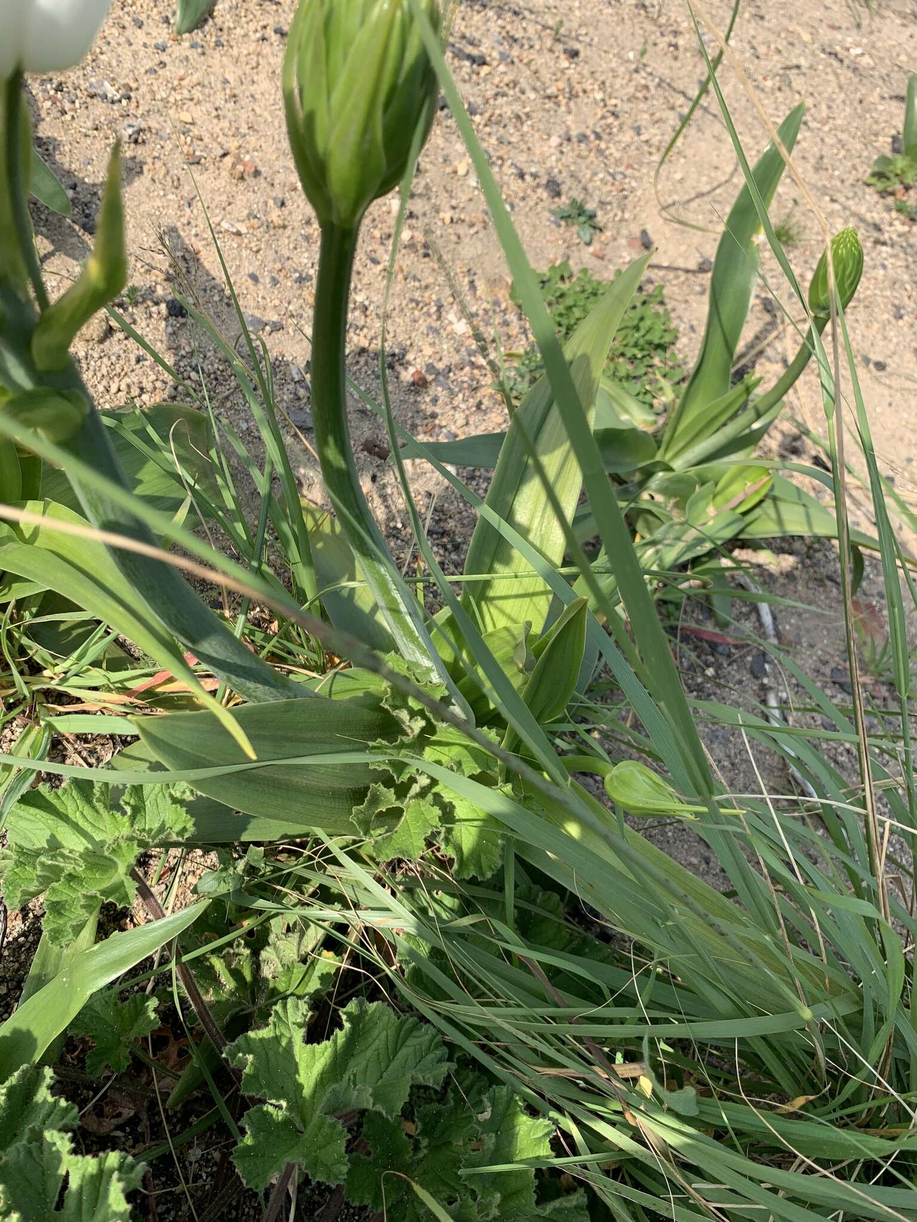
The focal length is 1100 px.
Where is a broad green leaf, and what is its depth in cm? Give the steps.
Pixel: (528, 483)
Endpoints: (485, 629), (646, 256)
Apparent span = sqrt((646 - 485)**2 + (629 - 256)**2) = 406 px
Actual span ~ 19.0 cm
Depth = focal length * actual span / apparent span = 1100 * 19.0 / 406 = 51.5 cm
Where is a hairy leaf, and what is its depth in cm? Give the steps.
Pixel: (326, 1085)
Endpoints: (234, 1154), (419, 1024)
Apparent span = sqrt((419 - 234)**2 + (1154 - 1024)**2) = 226 px
Actual span ~ 8.1 cm
Depth = focal length * actual span / apparent span = 1100 * 8.1 / 226 = 39.4 cm
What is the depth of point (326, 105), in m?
0.283
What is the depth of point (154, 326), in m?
0.635
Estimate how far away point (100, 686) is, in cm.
50.3
